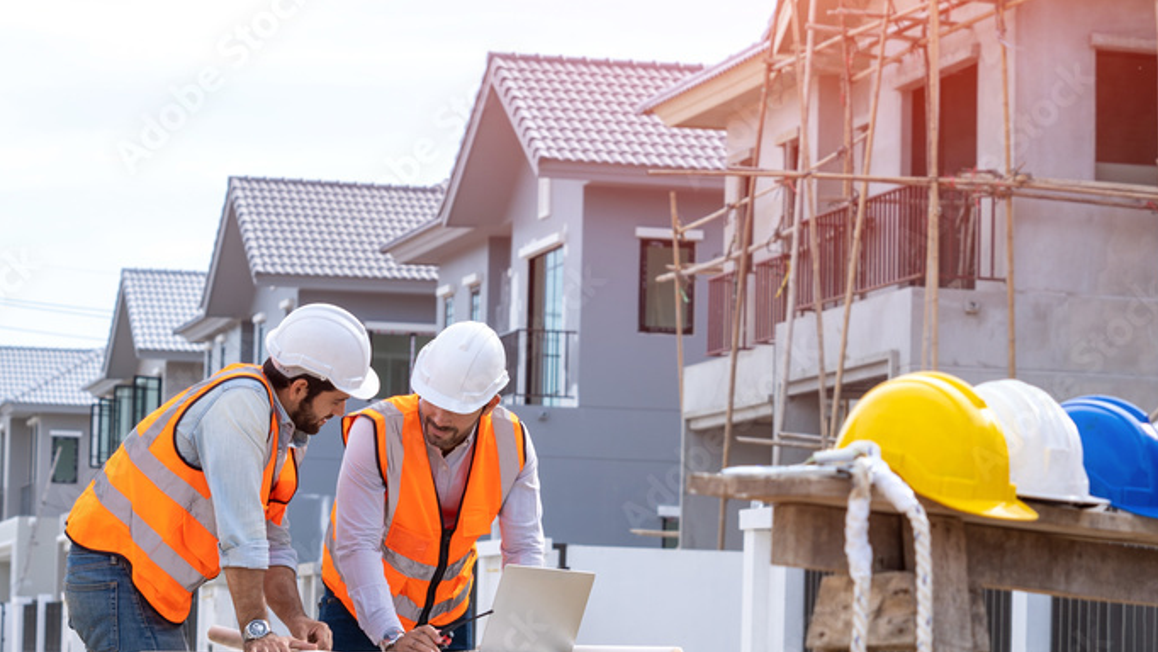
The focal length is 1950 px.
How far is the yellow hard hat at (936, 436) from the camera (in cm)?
360.2
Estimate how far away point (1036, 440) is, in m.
3.707
